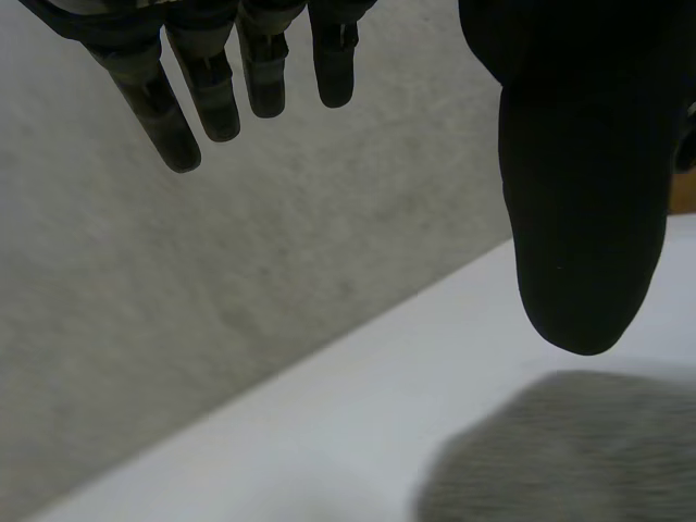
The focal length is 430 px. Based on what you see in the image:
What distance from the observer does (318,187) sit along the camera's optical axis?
0.692 meters

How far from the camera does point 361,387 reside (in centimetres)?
53.4

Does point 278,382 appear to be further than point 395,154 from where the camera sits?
No

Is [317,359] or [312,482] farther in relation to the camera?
[317,359]

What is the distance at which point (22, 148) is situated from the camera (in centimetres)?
50.7

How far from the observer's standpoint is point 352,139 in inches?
28.53

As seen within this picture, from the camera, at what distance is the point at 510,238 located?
899mm

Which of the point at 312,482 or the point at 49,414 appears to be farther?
the point at 49,414

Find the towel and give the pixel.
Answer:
[576, 457]

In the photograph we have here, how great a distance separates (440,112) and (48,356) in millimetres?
742

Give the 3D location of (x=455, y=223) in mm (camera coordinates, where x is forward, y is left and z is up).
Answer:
(830, -206, 80)

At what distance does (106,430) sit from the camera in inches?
21.40

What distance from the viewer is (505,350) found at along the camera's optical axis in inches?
19.77

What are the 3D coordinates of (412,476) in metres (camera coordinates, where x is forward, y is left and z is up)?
(0.367, -0.055, -0.183)

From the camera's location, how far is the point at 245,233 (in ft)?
2.081

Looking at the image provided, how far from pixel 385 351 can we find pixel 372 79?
18.47 inches

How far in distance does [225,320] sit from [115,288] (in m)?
0.149

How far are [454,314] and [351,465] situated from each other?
0.308 m
